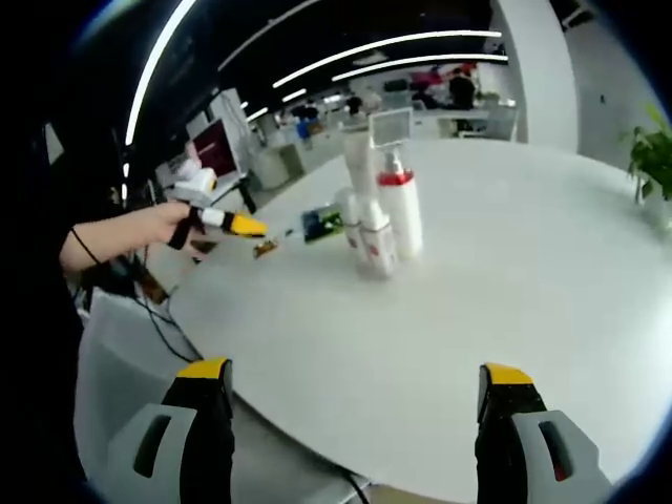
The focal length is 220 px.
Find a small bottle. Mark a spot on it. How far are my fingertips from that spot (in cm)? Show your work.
Where the fingertips would meet: at (367, 353), depth ≈ 12.8 cm
Small bottle: at (376, 230), depth ≈ 24.9 cm
Forward = object depth - fingertip depth = 24.9 - 12.8 = 12.1 cm
Right of the fingertips ≈ 2.0 cm
Down from the fingertips ≈ -9.2 cm
Total distance = √(forward² + right² + down²) = √(12.1² + 2.0² + (-9.2)²) = 15.3 cm
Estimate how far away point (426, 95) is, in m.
2.772
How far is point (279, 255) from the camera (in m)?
0.434
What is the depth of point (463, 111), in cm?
204.4
